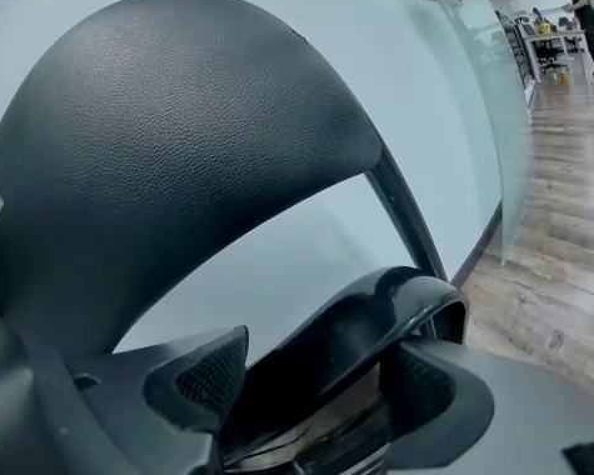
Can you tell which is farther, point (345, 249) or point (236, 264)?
point (345, 249)

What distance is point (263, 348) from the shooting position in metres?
0.381

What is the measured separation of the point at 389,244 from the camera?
0.426 metres

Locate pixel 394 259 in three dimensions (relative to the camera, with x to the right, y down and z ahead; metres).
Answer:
(0.250, 0.056, 0.445)

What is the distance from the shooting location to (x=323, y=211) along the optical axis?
0.351 metres

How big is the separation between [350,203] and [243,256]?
0.230 meters

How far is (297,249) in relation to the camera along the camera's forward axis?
13.89 inches

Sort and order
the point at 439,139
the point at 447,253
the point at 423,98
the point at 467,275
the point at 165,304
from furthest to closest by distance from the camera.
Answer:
1. the point at 467,275
2. the point at 447,253
3. the point at 439,139
4. the point at 423,98
5. the point at 165,304

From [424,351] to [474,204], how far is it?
0.795m

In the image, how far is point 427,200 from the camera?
1.430 feet

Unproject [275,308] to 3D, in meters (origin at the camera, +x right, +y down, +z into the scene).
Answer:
(-0.044, 0.143, 0.367)

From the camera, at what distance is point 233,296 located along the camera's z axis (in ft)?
1.096

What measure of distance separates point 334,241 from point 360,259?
8.5cm

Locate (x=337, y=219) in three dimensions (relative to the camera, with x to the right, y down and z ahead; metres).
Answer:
(0.079, -0.036, 0.364)

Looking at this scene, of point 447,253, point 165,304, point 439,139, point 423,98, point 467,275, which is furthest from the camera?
point 467,275

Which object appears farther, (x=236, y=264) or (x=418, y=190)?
(x=418, y=190)

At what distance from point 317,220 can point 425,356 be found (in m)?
0.302

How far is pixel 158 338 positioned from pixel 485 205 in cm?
116.2

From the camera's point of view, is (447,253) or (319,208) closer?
(319,208)

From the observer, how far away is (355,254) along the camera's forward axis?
0.399 metres

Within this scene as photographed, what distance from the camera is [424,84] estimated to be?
34.7 centimetres

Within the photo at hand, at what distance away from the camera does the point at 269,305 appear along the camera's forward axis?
362mm

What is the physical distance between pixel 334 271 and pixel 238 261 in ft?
0.648
